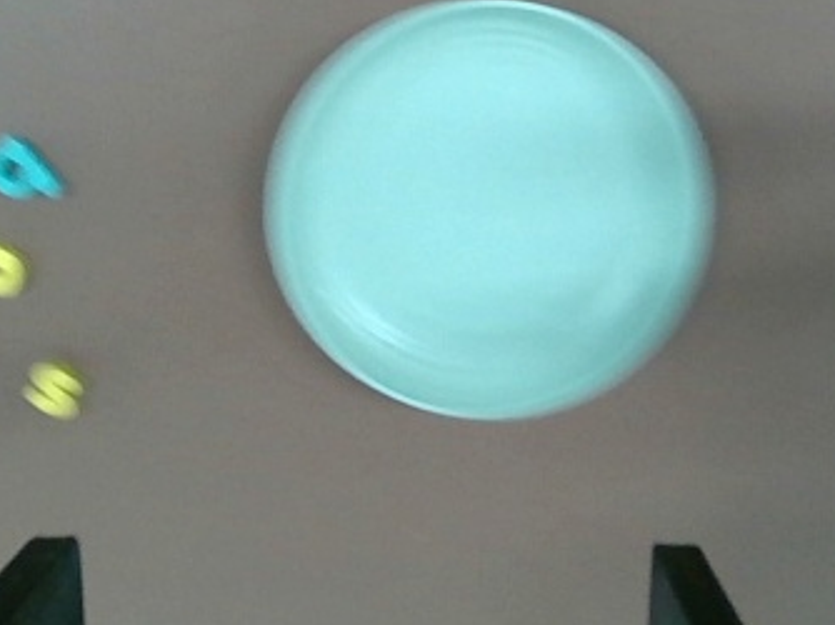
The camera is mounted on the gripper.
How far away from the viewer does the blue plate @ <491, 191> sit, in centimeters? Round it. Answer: approx. 46 cm
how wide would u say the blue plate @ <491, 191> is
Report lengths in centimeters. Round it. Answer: approx. 21 cm
